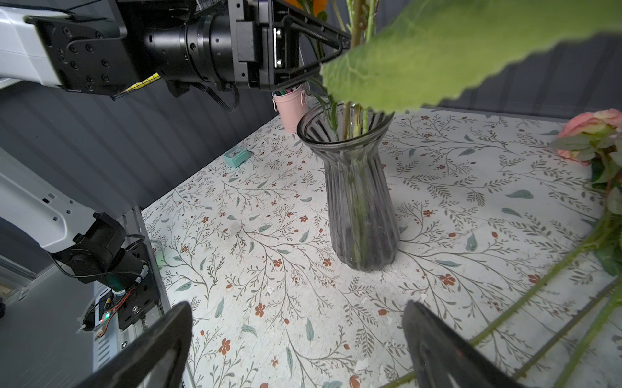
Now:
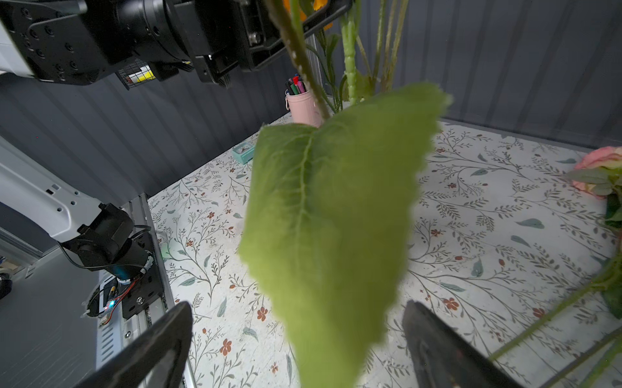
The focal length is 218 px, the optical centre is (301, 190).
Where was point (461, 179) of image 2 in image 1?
[449, 160]
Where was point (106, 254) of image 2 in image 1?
[100, 263]
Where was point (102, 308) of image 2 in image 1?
[98, 322]
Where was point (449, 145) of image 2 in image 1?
[436, 130]
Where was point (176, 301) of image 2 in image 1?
[174, 304]
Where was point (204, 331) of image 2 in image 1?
[202, 333]
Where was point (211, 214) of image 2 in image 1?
[205, 219]
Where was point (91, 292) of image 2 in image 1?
[86, 307]
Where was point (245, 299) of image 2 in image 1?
[242, 297]
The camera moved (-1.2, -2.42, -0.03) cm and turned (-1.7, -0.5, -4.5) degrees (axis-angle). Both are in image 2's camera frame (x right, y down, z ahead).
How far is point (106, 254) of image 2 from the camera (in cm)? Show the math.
Match in image 1: (100, 263)
Lens distortion: small
With the camera's turn undone = (100, 263) rotated by (1.7, 0.5, 4.5) degrees = (100, 240)
Parallax in y = 240 − 254 = -14 px
Pixels from centre = 240 − 190 = 50 px
Depth = (focal length × move down − pixels from centre × move ahead) / parallax = (218 × (-2.42) − 50 × (-0.03)) / (-14) = (-527.56 − (-1.5)) / (-14) = -526.06 / (-14) = 37.6 cm
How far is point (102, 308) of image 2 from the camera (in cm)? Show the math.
Match in image 1: (98, 322)
Lens distortion: small, but non-square pixels can throw off triangulation
Estimated depth ≈ 41.6 cm
